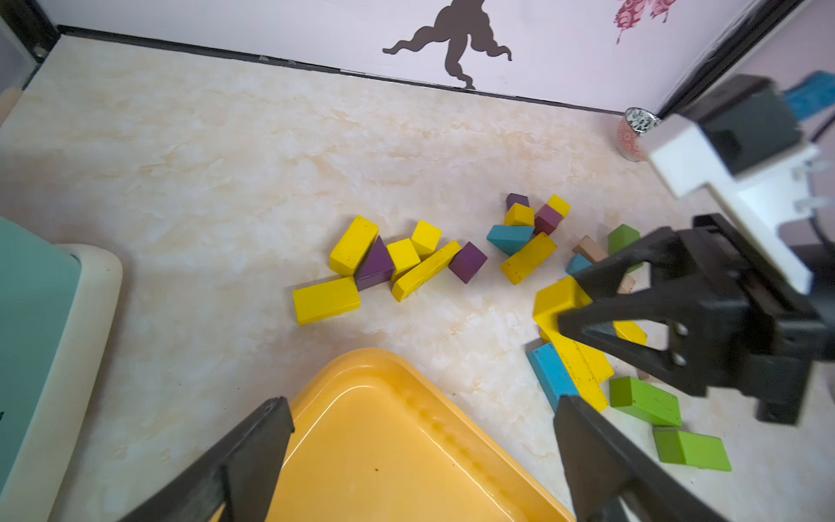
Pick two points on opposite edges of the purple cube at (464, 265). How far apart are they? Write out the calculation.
Actual span ≈ 3.9 cm
Edge pixels: (456, 275), (479, 250)
Span in pixels = √((479 − 456)² + (275 − 250)²) = 34 px
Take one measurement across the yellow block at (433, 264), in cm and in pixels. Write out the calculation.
Actual span ≈ 9.4 cm
Edge pixels: (393, 294), (459, 245)
Span in pixels = √((459 − 393)² + (294 − 245)²) = 82 px
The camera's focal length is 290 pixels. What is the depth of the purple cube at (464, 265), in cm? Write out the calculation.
Distance = focal length × actual span ÷ span in pixels = 290 × 3.9 ÷ 34 = 33.3 cm
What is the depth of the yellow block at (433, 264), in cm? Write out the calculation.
Distance = focal length × actual span ÷ span in pixels = 290 × 9.4 ÷ 82 = 33.2 cm
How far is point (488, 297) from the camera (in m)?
0.355
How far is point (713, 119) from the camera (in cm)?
12.3
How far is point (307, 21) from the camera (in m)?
0.447
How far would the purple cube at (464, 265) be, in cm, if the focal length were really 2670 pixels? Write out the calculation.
Distance = focal length × actual span ÷ span in pixels = 2670 × 3.9 ÷ 34 = 306.3 cm
